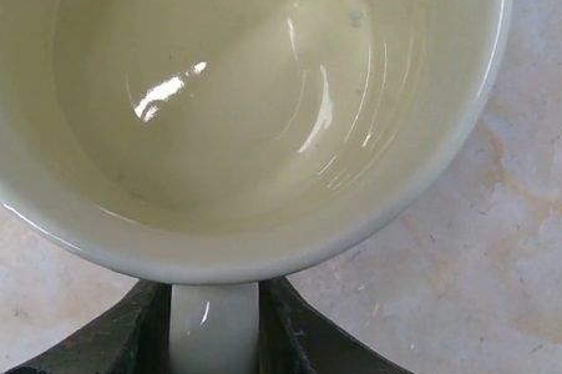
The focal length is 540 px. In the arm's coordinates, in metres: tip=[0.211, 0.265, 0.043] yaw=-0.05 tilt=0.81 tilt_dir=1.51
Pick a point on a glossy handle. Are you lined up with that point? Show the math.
Glossy handle: at (212, 372)
Where the gripper would land if it went straight down: (215, 268)
Error right in the picture ≈ 0.000 m
Error up in the picture ≈ -0.007 m
Picture right, in the arm's axes = (cos(yaw), sin(yaw)) = (cos(-0.05), sin(-0.05)) = (0.999, -0.050)
Picture up, in the arm's axes = (-sin(yaw), cos(yaw)) = (0.050, 0.999)
Move = error right × picture right + error up × picture up = 0.000 × (0.999, -0.050) + (-0.007) × (0.050, 0.999) = (0.000, -0.007) m
Target = tip + move = (0.211, 0.265) + (0.000, -0.007) = (0.211, 0.258) m
Length of the move = √(0.000² + (-0.007)²) = 0.007 m
Lined up (within 0.02 m)? 0.007 < 0.02, so yes
